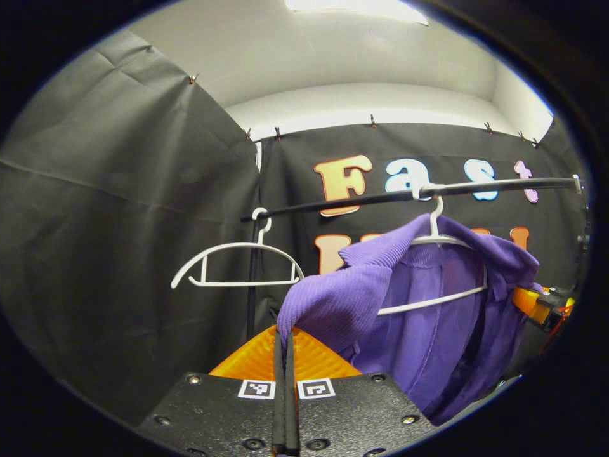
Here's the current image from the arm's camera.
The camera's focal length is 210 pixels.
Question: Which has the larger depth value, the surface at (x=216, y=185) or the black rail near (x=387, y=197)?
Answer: surface at (x=216, y=185)

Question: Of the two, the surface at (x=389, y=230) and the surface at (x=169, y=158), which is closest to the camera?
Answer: surface at (x=169, y=158)

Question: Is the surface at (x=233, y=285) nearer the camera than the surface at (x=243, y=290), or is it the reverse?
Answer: surface at (x=233, y=285)

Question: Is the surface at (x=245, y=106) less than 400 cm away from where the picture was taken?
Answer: yep

